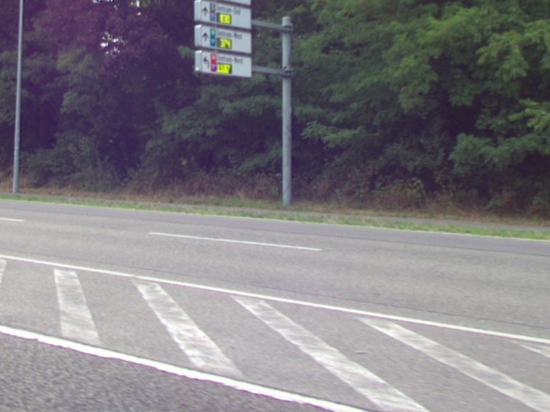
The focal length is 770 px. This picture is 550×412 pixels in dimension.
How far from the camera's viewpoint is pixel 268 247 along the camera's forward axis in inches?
440

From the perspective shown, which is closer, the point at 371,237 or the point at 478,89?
the point at 371,237

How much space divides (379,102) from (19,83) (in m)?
11.6

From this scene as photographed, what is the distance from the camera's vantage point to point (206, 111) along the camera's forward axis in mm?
22678

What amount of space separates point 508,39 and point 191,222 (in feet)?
23.9

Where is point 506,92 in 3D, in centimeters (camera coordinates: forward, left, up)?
(1713, -459, 233)

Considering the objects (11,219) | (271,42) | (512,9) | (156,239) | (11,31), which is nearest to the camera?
(156,239)

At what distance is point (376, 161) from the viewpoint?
65.5 ft

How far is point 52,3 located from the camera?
86.3 ft

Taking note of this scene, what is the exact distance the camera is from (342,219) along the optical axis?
54.2 feet

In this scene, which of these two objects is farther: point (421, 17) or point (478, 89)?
point (421, 17)

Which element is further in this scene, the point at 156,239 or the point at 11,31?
the point at 11,31

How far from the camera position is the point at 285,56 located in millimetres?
20010

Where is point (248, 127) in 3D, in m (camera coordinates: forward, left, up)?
(22.32, 0.80, 2.18)

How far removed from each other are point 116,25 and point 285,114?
18.0 ft

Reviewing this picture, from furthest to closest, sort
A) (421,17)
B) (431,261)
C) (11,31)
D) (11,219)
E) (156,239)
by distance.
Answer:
(11,31) > (421,17) > (11,219) > (156,239) > (431,261)

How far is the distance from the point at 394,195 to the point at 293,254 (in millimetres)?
9256

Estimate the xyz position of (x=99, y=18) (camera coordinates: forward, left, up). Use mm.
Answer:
(22002, 5097, 5384)

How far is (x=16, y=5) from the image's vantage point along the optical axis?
26.5 meters

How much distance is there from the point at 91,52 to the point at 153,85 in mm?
3963

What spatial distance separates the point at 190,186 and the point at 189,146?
46.5 inches

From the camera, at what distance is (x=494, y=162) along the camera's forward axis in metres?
17.2

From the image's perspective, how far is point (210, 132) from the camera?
22.2 metres
